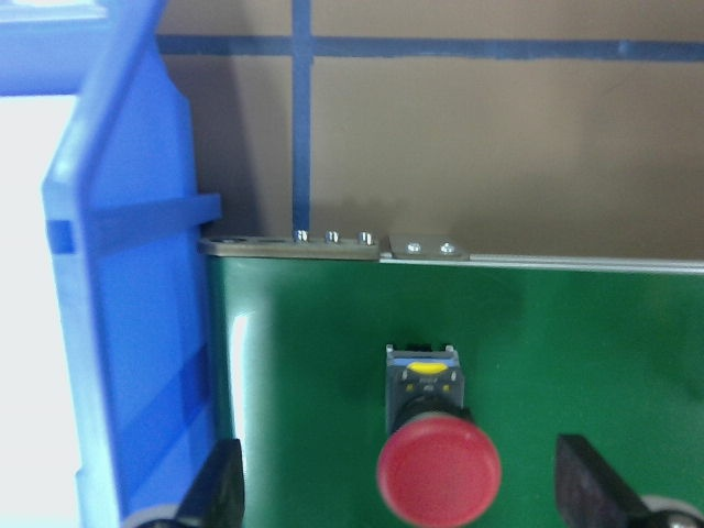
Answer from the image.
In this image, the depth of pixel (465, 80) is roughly 27 centimeters.
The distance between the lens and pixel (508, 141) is 27 centimeters.
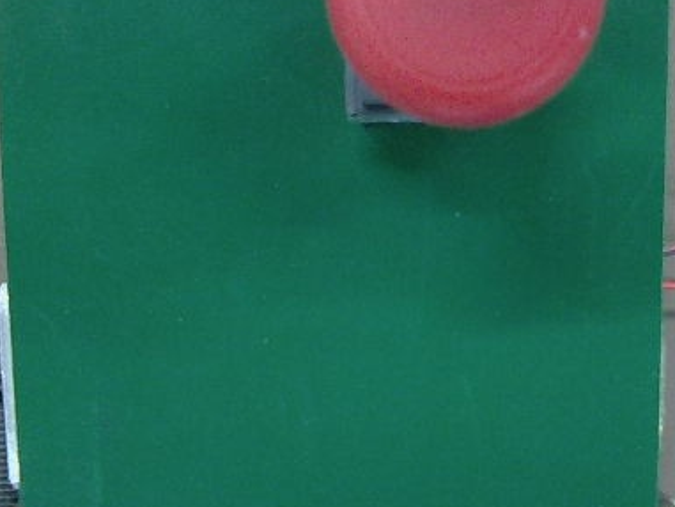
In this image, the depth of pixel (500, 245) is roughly 19 centimeters.
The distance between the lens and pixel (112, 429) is 19 centimeters.
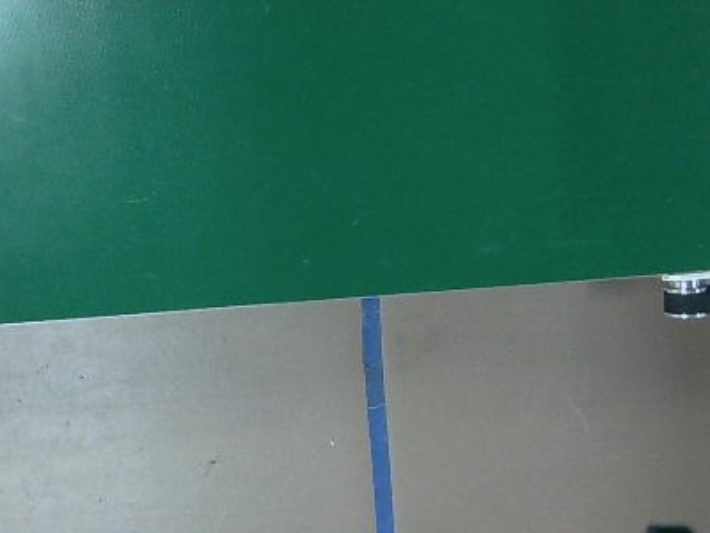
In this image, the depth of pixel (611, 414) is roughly 46 centimeters.
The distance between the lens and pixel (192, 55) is 36 centimeters.
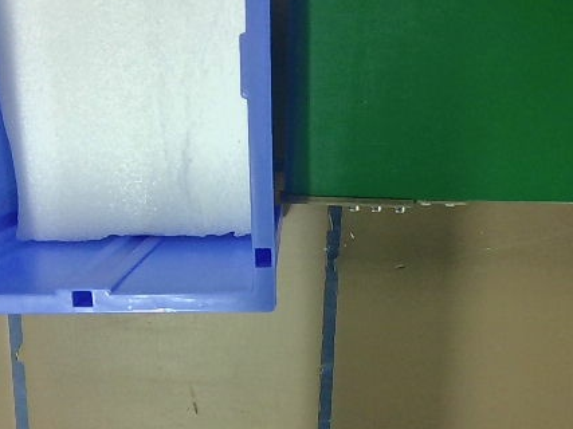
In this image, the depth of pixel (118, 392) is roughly 48 centimeters.
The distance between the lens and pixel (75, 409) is 49 centimeters.
